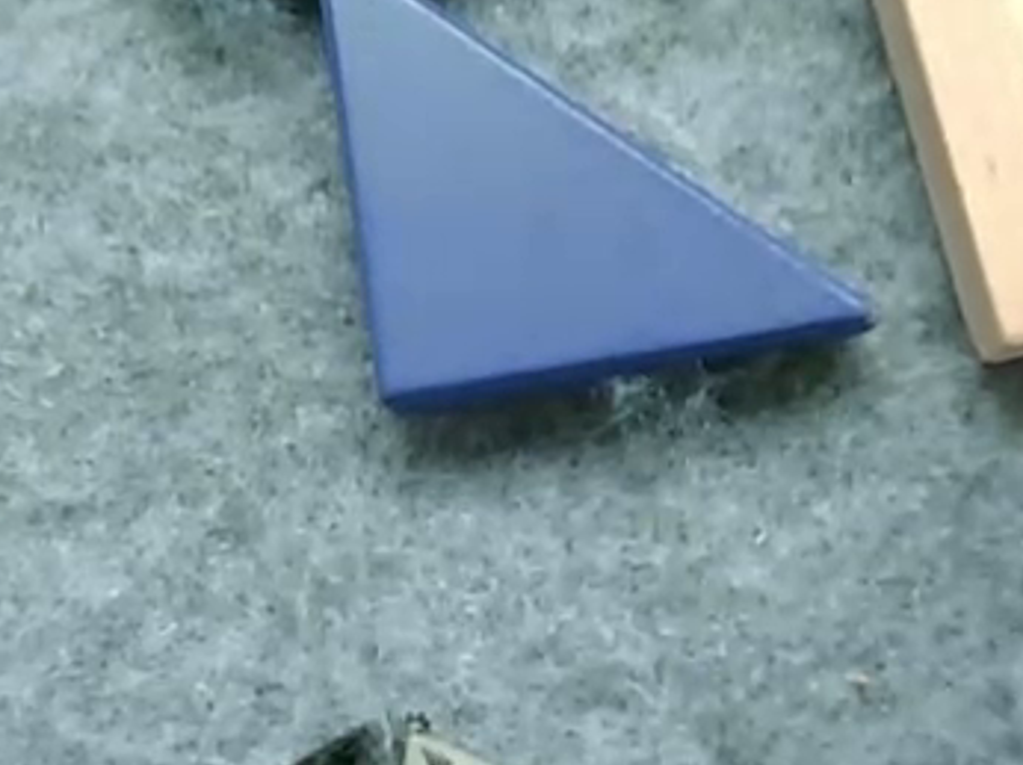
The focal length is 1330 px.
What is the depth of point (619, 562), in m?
0.134
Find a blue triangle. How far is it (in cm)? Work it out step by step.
Pixel: (515, 228)
Opposite edges: (402, 410), (600, 120)
Size in the image = √((600 − 402)² + (410 − 120)²) = 351 px
Physical size ≈ 3.3 cm
Depth = focal length × physical size ÷ size in the image = 1330 × 3.3 ÷ 351 = 12.5 cm
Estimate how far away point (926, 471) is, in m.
0.131
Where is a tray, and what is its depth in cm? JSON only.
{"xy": [988, 152], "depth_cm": 12.3}
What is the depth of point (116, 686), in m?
0.138
